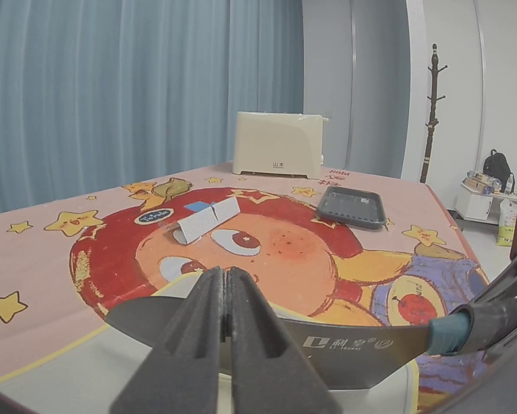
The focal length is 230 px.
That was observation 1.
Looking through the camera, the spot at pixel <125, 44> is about sixty-six centimetres away.
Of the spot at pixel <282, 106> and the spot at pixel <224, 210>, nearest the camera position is the spot at pixel <224, 210>.
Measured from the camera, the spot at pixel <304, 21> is two hundred twenty-two centimetres away.
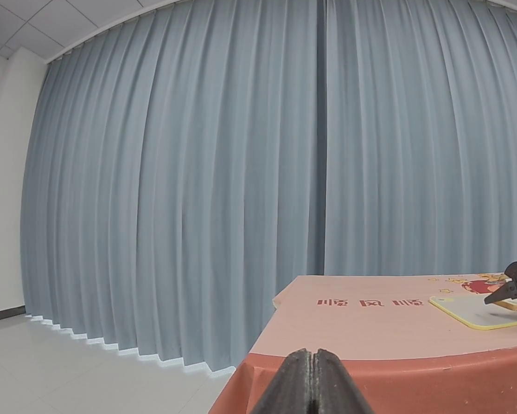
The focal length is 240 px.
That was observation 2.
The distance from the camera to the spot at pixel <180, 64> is one hundred seventy centimetres.
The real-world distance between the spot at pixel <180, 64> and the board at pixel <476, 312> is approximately two hundred thirteen centimetres.
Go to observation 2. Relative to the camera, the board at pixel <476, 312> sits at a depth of thirty-one centimetres.
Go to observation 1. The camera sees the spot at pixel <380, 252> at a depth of twenty-seven centimetres.
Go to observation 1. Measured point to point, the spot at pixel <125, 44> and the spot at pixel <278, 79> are one hundred fifty-nine centimetres apart.
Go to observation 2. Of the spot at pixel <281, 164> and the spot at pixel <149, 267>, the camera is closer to the spot at pixel <281, 164>.
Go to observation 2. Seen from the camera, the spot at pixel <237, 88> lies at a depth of one hundred fifty-two centimetres.
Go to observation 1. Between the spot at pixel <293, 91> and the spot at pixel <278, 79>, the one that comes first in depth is the spot at pixel <278, 79>.
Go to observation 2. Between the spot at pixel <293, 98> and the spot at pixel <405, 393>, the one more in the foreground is the spot at pixel <405, 393>.
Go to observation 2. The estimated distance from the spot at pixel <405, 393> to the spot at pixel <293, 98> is one hundred forty-nine centimetres.
